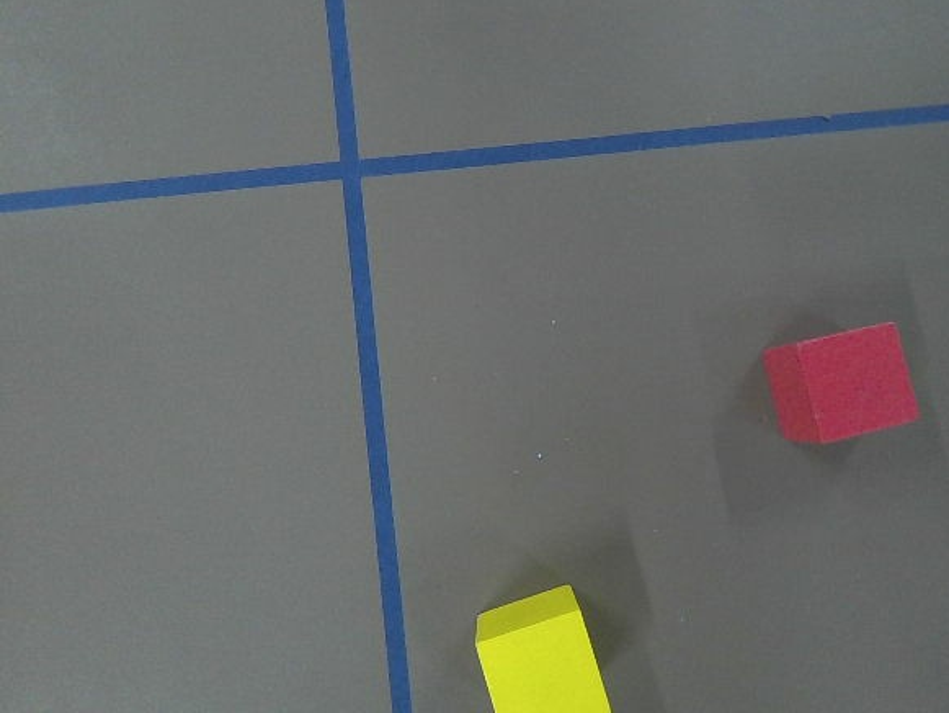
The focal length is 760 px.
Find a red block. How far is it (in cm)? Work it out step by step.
Pixel: (840, 385)
Edge pixels: (775, 401), (906, 368)
Size in the image = √((906 − 775)² + (401 − 368)²) = 135 px
Physical size ≈ 6.5 cm
Depth = focal length × physical size / size in the image = 760 × 6.5 / 135 = 36.6 cm
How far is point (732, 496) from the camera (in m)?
0.41
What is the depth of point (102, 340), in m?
0.40
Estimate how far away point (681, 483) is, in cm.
40.7
